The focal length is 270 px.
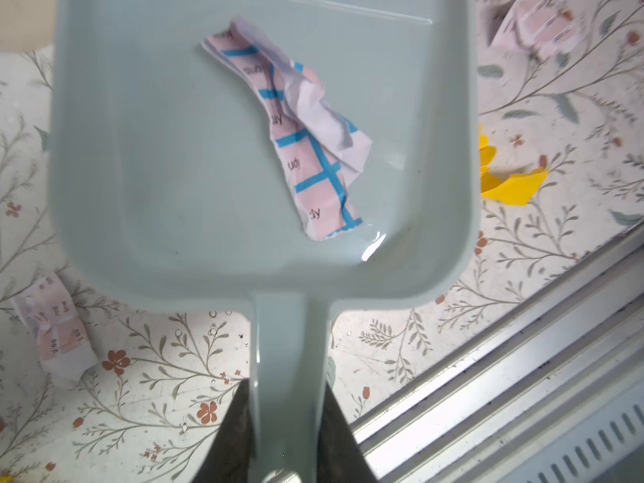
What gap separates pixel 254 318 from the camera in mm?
71

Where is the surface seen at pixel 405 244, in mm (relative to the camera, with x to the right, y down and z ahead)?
(30, 1, 108)

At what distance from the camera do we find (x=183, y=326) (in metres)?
0.194

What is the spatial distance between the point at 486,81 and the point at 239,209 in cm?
23.4

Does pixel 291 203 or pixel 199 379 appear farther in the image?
pixel 199 379

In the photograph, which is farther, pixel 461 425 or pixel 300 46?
pixel 461 425

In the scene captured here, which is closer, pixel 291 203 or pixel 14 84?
pixel 291 203

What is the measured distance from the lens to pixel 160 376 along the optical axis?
0.191 meters

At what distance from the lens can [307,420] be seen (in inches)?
2.92

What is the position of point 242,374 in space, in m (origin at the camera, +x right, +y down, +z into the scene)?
(-0.062, 0.095, 0.200)

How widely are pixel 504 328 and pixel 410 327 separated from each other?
0.241 feet

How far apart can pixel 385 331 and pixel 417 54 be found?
0.171 metres

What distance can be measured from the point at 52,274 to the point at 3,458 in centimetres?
13.7

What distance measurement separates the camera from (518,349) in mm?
236

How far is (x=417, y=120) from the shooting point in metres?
0.111

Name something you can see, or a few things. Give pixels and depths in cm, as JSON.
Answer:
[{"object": "pale blue dustpan", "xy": [179, 176], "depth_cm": 9.2}, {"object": "metal rail", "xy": [547, 376], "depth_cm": 24.0}]

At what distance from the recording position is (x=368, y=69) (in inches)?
4.31

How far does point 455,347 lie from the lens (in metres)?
0.229
